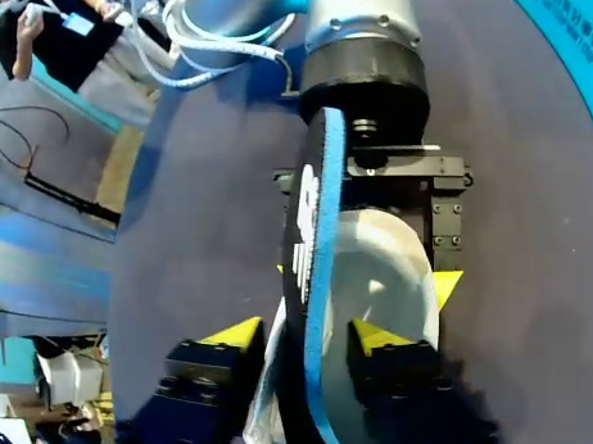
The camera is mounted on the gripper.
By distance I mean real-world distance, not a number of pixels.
measured distance point (481,230) to point (480,25) - 11.8 inches.
depth of point (481,230) - 7.2 inches.
depth at point (200,295) - 10.1 inches.
